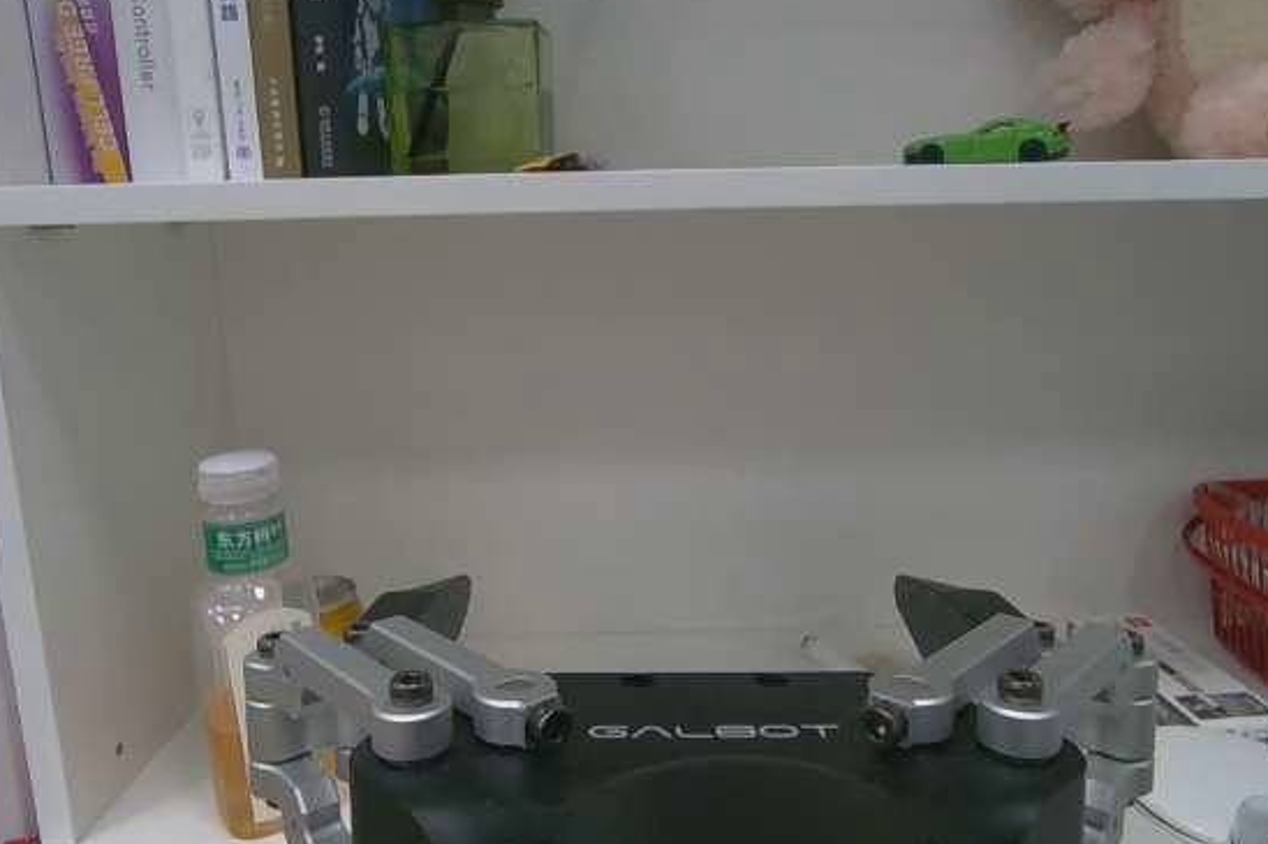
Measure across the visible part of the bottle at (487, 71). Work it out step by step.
True span ≈ 9.0 cm
Endpoints: (389, 71), (547, 71)
Span in the image = 547 - 389 = 158 px
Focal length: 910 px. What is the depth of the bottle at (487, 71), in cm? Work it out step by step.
Distance = focal length × true span / span in the image = 910 × 9.0 / 158 = 51.8 cm
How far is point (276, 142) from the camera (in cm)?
46.3
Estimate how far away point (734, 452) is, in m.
0.689
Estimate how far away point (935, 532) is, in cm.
70.2
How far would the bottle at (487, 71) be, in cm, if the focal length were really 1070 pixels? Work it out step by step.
Distance = focal length × true span / span in the image = 1070 × 9.0 / 158 = 60.9 cm
